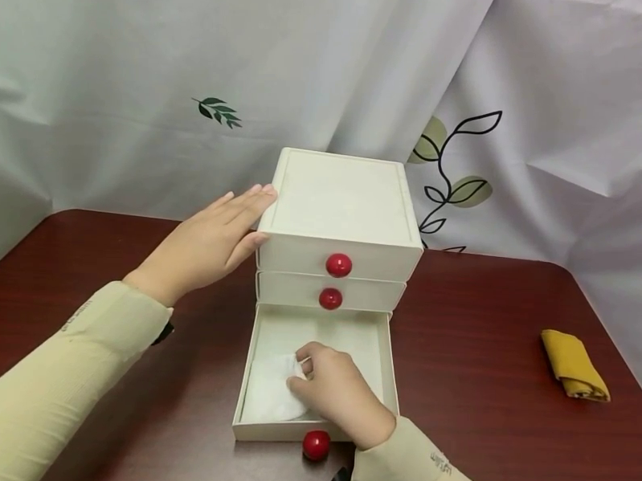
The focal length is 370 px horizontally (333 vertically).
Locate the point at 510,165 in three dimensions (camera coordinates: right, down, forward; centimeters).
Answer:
(31.8, -14.0, 58.7)

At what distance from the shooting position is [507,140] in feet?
1.815

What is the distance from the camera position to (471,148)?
1.905 ft

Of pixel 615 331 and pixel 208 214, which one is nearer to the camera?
pixel 208 214

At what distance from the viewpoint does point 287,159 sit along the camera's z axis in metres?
0.523

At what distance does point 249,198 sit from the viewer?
446mm

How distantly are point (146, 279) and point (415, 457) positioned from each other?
0.315m

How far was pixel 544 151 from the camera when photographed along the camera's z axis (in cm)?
54.5

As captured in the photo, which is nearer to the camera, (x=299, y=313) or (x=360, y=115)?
(x=360, y=115)

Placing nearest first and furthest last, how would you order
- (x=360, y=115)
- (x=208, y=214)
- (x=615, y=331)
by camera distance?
(x=208, y=214), (x=360, y=115), (x=615, y=331)

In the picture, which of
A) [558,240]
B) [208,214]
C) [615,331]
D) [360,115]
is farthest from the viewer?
[558,240]

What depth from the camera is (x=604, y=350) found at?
0.576 metres

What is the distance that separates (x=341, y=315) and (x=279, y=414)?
0.189 meters

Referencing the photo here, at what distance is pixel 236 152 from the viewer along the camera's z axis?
0.586m

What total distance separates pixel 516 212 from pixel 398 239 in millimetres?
360

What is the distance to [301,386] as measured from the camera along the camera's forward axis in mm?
427

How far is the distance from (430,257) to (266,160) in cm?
37.9

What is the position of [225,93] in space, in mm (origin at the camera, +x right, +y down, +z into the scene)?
(-125, -217, 501)

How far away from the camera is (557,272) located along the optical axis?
28.40 inches

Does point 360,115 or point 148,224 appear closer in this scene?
point 360,115

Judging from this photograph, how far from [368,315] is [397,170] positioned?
25.4cm

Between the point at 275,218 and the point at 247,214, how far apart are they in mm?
31

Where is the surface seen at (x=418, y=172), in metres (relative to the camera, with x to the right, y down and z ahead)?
(0.165, -0.127, 0.608)
